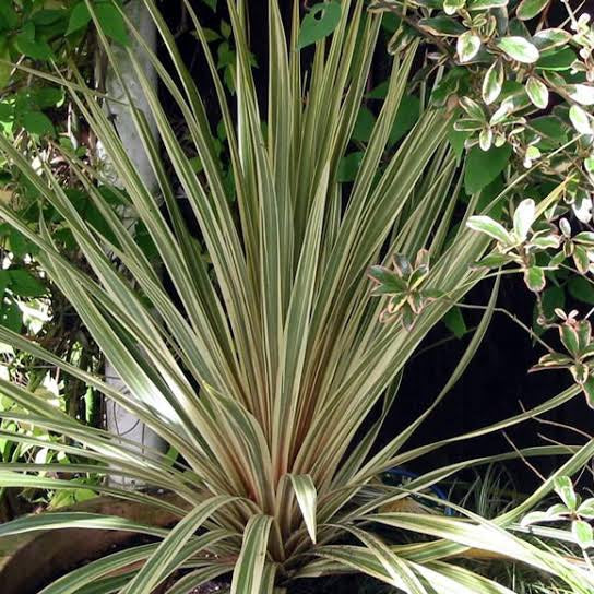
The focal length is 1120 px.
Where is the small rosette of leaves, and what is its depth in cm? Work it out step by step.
Pixel: (518, 242)
Edge pixels: (478, 215), (545, 278)
Size in the image = √((545 − 478)² + (278 − 215)²) = 92 px
Real size ≈ 11.1 cm
Depth = focal length × real size ÷ size in the image = 1120 × 11.1 ÷ 92 = 135.1 cm
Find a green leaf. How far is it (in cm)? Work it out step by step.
Pixel: (485, 166)
Edge pixels: (464, 187), (508, 145)
Size in the image = √((508 − 464)² + (187 − 145)²) = 61 px
Real size ≈ 7.9 cm
Depth = focal length × real size ÷ size in the image = 1120 × 7.9 ÷ 61 = 145.0 cm
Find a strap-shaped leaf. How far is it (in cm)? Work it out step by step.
Pixel: (306, 501)
Edge pixels: (300, 475), (315, 543)
Size in the image = √((315 − 300)² + (543 − 475)²) = 70 px
Real size ≈ 8.7 cm
Depth = focal length × real size ÷ size in the image = 1120 × 8.7 ÷ 70 = 139.2 cm
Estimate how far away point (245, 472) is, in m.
1.681
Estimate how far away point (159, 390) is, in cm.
175.6
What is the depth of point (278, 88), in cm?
175.8
